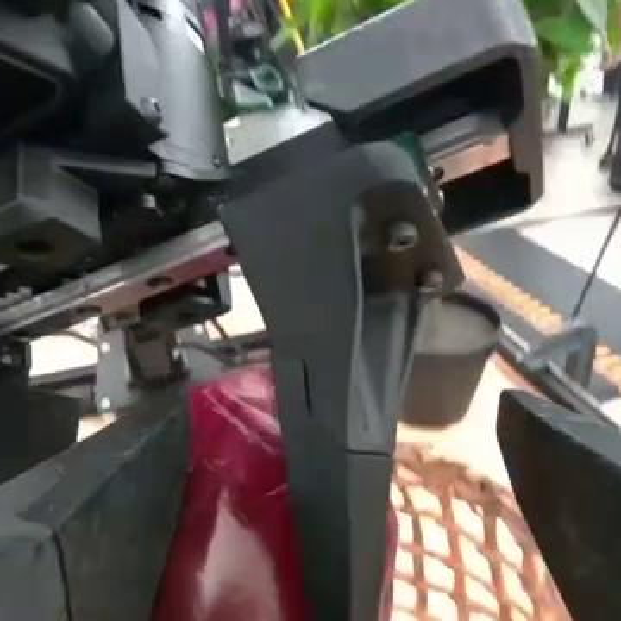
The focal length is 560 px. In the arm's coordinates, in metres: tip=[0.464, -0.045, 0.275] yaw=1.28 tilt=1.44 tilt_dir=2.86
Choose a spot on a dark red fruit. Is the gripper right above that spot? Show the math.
Dark red fruit: at (235, 483)
Spot straight below the gripper: (352, 410)
Error right in the image ≈ -0.021 m
Error up in the image ≈ -0.013 m
Image right, in the arm's axes = (cos(yaw), sin(yaw)) = (cos(1.28), sin(1.28)) = (0.287, 0.958)
Image up, in the arm's axes = (-sin(yaw), cos(yaw)) = (-0.958, 0.287)
Move = error right × image right + error up × image up = -0.021 × (0.287, 0.958) + (-0.013) × (-0.958, 0.287) = (0.006, -0.024) m
Target = tip + move = (0.464, -0.045) + (0.006, -0.024) = (0.470, -0.069) m
Distance to move = √(0.006² + (-0.024)²) = 0.025 m
Lined up (within 0.02 m)? 0.025 ≥ 0.02, so no
